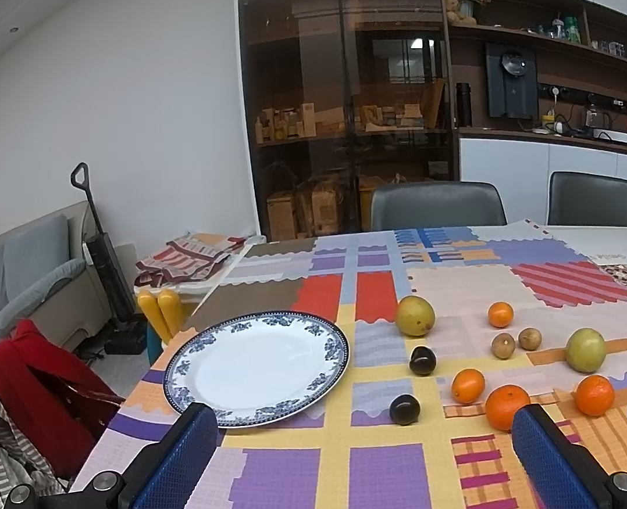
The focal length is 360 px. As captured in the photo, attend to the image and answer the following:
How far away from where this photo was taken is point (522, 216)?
49.89 inches

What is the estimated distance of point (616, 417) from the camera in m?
0.21

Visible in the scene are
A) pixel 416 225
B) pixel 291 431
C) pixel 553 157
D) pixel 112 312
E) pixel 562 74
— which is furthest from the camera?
pixel 112 312

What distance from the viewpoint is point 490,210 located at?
0.86m

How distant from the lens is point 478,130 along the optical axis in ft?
4.00

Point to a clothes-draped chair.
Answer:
[14, 410]

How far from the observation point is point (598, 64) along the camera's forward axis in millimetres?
1311

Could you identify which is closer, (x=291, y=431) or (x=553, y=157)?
(x=291, y=431)

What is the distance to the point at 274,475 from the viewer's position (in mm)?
245

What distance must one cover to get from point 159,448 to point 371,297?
0.46 metres

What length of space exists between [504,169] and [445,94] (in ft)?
1.26

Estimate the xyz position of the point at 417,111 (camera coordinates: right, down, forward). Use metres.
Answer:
(0.423, -0.631, 1.414)

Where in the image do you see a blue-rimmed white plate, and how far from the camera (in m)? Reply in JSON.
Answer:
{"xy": [256, 366], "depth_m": 0.388}

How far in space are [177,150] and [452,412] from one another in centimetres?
185.0

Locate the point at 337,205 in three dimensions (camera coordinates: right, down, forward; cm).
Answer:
(10.3, -21.4, 156.7)

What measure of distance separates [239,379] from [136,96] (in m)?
1.90

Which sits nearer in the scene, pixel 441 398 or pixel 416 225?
pixel 441 398

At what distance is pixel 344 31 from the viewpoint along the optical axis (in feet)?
4.15

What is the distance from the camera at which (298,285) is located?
60.7 centimetres
